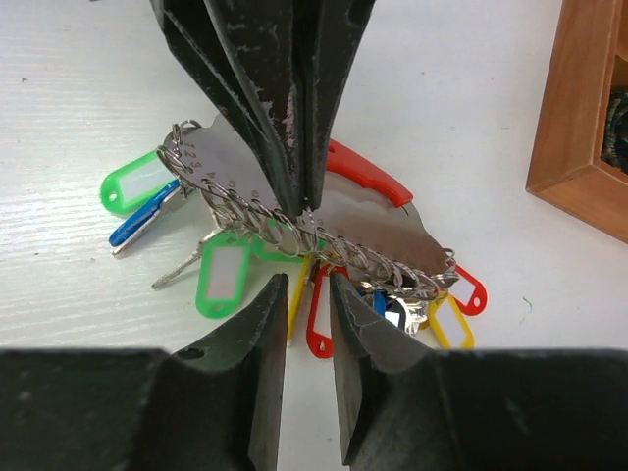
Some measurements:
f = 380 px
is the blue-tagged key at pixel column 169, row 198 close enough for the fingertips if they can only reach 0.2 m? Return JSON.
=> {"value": true}
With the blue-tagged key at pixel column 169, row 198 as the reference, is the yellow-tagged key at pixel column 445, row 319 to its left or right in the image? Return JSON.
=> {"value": "right"}
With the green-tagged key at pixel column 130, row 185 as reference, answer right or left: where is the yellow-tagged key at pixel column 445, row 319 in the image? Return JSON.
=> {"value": "right"}
